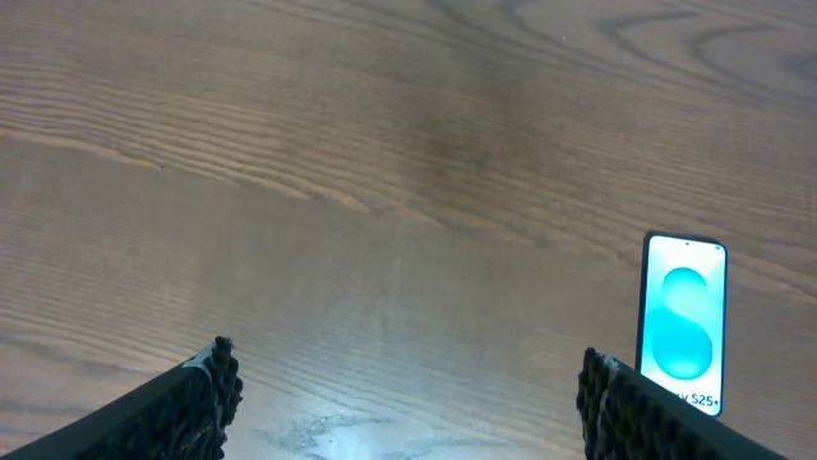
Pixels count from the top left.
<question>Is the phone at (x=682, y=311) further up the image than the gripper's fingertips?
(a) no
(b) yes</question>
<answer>b</answer>
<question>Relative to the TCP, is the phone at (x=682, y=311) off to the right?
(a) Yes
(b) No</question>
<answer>a</answer>
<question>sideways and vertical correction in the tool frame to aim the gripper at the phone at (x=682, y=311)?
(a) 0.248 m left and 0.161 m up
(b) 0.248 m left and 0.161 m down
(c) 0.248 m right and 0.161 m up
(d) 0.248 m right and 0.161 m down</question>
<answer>d</answer>
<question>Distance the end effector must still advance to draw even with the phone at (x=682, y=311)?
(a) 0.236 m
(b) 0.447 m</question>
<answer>a</answer>
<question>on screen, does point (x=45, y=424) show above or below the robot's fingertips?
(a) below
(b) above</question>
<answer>a</answer>
